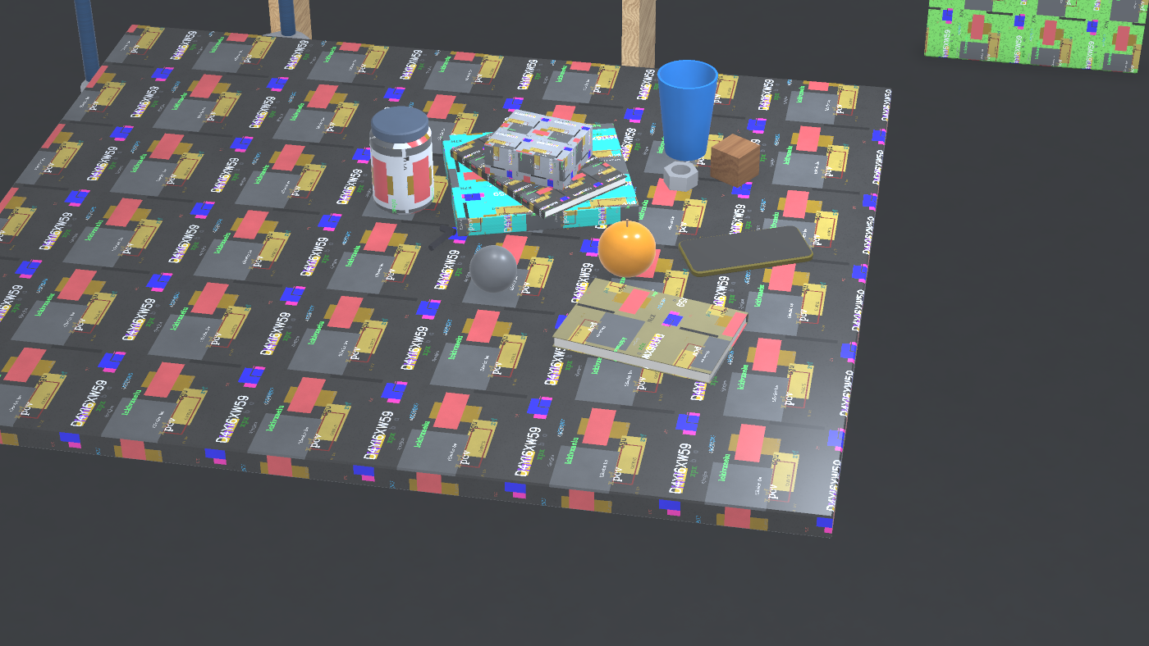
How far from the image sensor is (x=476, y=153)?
2885 mm

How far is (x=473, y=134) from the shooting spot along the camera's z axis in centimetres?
294.7

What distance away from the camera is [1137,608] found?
3.605 meters

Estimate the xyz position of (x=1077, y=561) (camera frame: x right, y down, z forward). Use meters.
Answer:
(0.824, 0.392, 3.699)

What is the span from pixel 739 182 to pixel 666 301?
0.978 ft

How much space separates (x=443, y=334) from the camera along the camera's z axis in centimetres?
262.0

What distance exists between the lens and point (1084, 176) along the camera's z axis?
4696mm

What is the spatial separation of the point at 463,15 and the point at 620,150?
2462mm

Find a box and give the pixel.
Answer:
[538,149]

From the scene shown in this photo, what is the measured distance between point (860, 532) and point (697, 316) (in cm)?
124.0

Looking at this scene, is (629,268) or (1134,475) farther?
(1134,475)

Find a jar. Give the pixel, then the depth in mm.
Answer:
(401, 160), 2781 mm

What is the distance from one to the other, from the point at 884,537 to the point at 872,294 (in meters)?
0.721

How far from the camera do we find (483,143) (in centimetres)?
290.5

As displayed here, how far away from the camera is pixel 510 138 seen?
9.286 feet

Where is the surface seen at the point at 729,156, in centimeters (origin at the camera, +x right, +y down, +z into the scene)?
(19.7, -21.1, 286.8)

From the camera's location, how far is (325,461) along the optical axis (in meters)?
2.428

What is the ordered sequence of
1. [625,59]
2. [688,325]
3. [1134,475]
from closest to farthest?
[688,325] < [1134,475] < [625,59]

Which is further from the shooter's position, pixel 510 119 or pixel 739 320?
pixel 510 119
